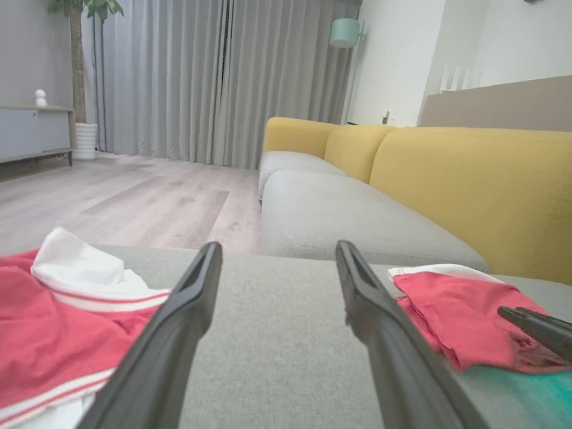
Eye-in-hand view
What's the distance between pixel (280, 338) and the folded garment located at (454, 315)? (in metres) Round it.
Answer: 0.2 m.
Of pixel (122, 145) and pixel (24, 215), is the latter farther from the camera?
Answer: No.
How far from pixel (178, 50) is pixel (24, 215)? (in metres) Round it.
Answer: 2.7 m.
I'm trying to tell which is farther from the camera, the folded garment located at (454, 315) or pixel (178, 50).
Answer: Pixel (178, 50).
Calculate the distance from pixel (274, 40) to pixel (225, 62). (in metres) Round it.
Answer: 0.6 m.
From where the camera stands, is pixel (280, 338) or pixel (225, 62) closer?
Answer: Pixel (280, 338).
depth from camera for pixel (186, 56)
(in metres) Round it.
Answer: 3.4 m.
